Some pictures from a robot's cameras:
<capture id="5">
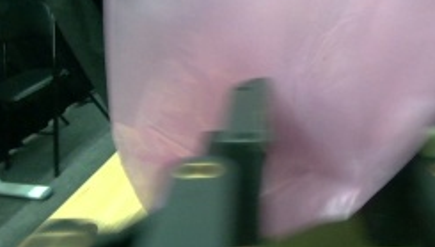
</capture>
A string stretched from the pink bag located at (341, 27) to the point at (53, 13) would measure 5.0ft.
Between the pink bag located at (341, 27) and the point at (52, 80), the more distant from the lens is the point at (52, 80).
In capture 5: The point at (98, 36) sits 4.9ft from the camera.
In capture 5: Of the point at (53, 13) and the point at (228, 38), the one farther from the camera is the point at (53, 13).
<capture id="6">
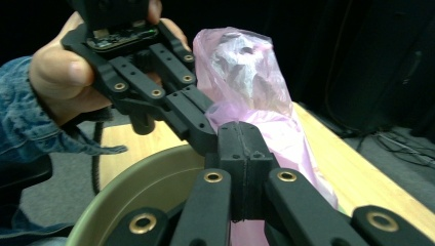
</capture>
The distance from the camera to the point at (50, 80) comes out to 0.5ft.
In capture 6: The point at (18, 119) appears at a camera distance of 0.7ft.
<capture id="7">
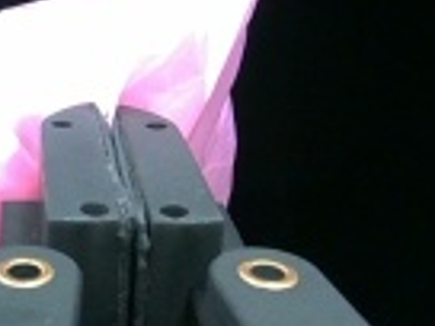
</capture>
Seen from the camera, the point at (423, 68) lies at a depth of 3.7ft.
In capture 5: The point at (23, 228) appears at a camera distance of 5.7ft.
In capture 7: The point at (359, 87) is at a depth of 3.7ft.
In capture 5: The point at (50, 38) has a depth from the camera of 6.8ft.
